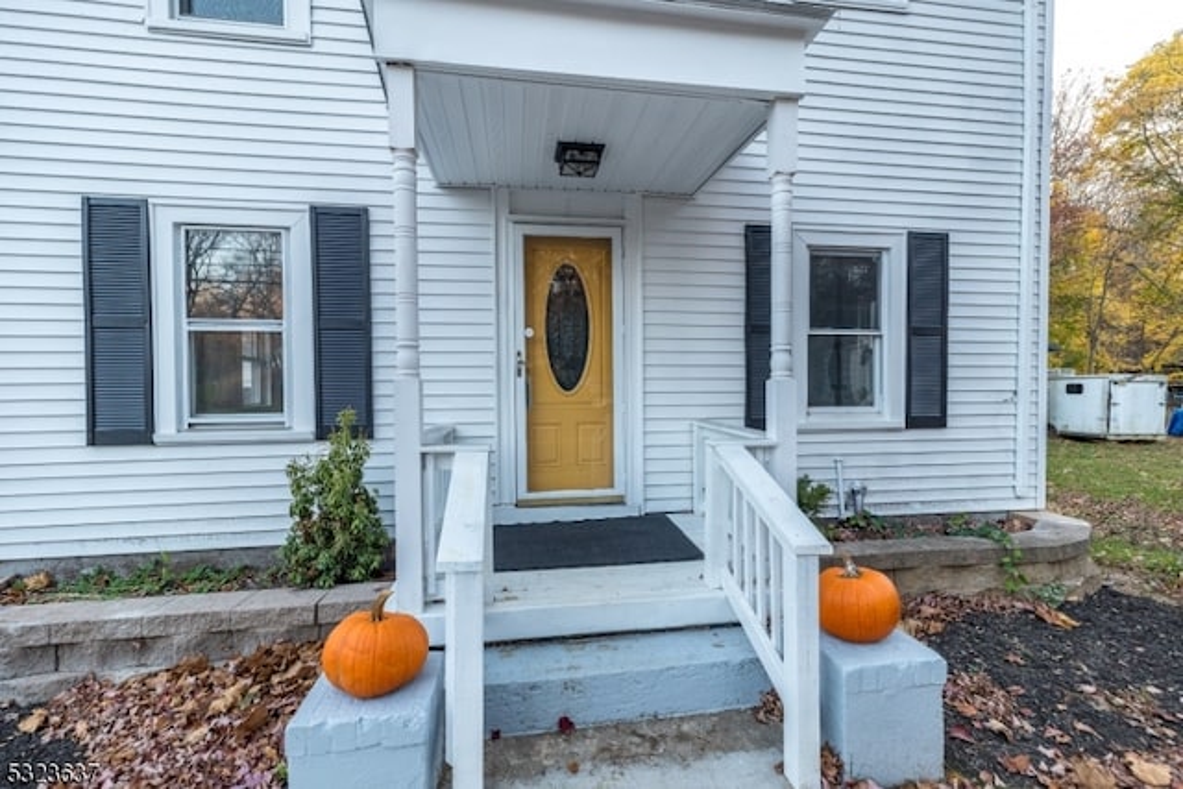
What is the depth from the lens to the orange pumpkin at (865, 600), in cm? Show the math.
Edges: (848, 556), (848, 642)
Real span across the view ≈ 30.8 cm
Span in the image = 642 − 556 = 86 px
Focal length ≈ 580 px
Distance from the camera = focal length × real span / span in the image = 580 × 30.8 / 86 = 207.7 cm
